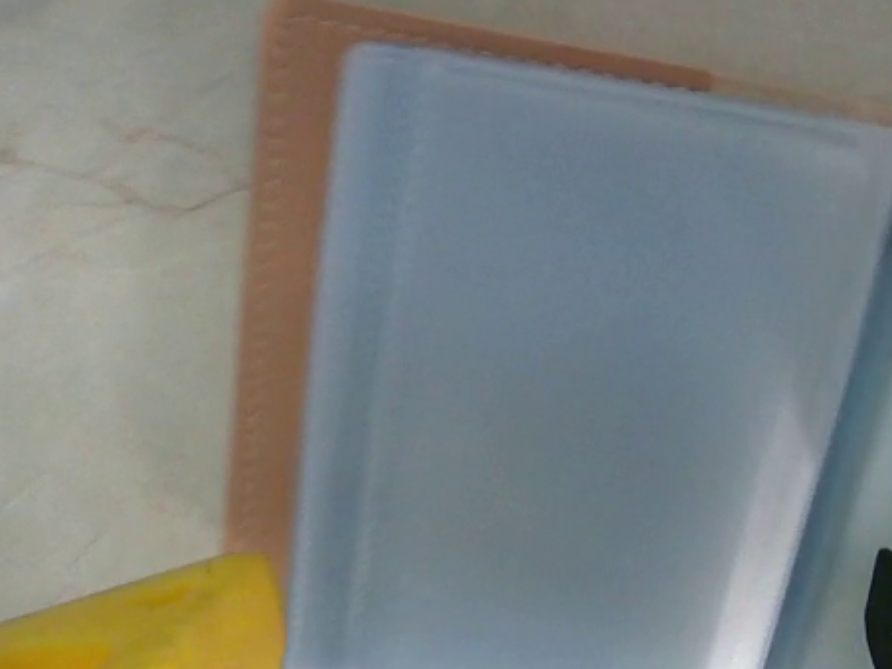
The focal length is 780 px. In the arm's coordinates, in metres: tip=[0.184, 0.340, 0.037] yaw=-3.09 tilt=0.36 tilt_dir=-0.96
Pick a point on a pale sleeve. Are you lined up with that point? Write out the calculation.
Pale sleeve: at (572, 416)
Where the gripper would land: (586, 561)
Offset right in the picture: about -0.002 m
Offset up in the picture: about 0.019 m
Picture right, in the arm's axes = (cos(yaw), sin(yaw)) = (cos(-3.09), sin(-3.09)) = (-0.999, -0.052)
Picture up, in the arm's axes = (-sin(yaw), cos(yaw)) = (0.052, -0.999)
Move = offset right * picture right + offset up * picture up = -0.002 * (-0.999, -0.052) + 0.019 * (0.052, -0.999) = (0.003, -0.019) m
Goal = tip + move = (0.184, 0.340) + (0.003, -0.019) = (0.187, 0.321) m
Distance to move = sqrt(0.003^2 + (-0.019)^2) = 0.019 m
Lined up (within 0.02 m)? 0.019 < 0.02, so yes
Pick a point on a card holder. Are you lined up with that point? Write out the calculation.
Card holder: at (266, 317)
Where the gripper would land: (586, 561)
Offset right in the picture: about -0.052 m
Offset up in the picture: about 0.029 m
Picture right, in the arm's axes = (cos(yaw), sin(yaw)) = (cos(-3.09), sin(-3.09)) = (-0.999, -0.052)
Picture up, in the arm's axes = (-sin(yaw), cos(yaw)) = (0.052, -0.999)
Move = offset right * picture right + offset up * picture up = -0.052 * (-0.999, -0.052) + 0.029 * (0.052, -0.999) = (0.053, -0.026) m
Goal = tip + move = (0.184, 0.340) + (0.053, -0.026) = (0.237, 0.314) m
Distance to move = sqrt(0.053^2 + (-0.026)^2) = 0.059 m
Lined up (within 0.02 m)? 0.059 >= 0.02, so no
